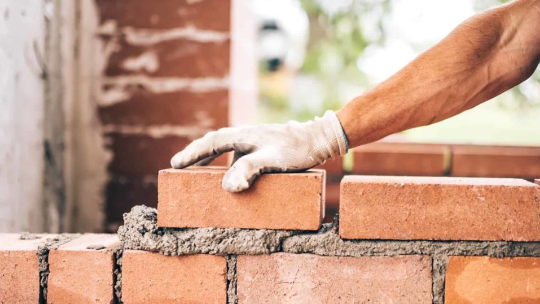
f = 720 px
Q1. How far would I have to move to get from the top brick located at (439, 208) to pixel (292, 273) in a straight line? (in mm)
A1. It's about 179 millimetres.

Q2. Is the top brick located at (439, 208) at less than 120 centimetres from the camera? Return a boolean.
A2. True

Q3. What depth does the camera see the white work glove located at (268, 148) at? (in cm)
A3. Estimated at 82.8 centimetres.

